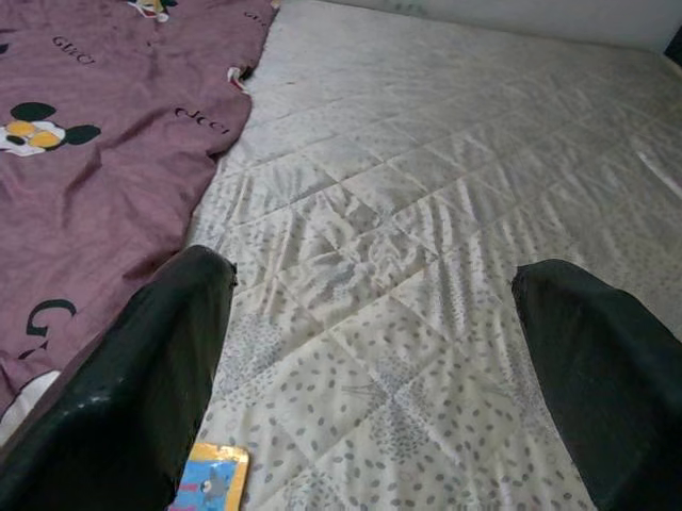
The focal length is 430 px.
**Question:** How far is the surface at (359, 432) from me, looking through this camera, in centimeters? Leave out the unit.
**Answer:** 39.6

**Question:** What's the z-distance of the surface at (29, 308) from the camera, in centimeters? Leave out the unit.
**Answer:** 41.8

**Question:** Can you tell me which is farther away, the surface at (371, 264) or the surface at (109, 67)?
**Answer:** surface at (109, 67)

